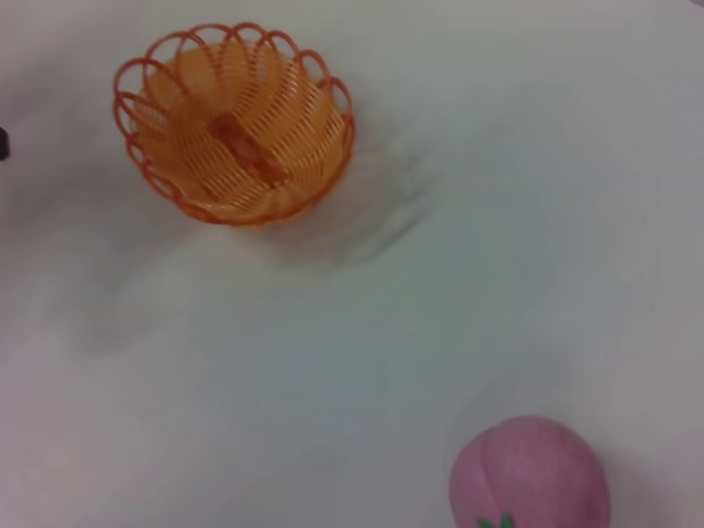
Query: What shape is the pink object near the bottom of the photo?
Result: It is roundish, with a crease running down one side.
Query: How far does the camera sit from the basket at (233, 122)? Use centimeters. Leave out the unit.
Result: 44.8
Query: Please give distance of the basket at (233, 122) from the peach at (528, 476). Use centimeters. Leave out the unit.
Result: 29.9
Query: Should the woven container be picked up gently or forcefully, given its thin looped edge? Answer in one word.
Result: Gently
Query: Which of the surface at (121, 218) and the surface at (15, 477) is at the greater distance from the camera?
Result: surface at (121, 218)
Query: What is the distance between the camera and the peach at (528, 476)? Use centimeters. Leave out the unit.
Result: 25.9
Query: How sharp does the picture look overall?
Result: Soft and slightly blurry
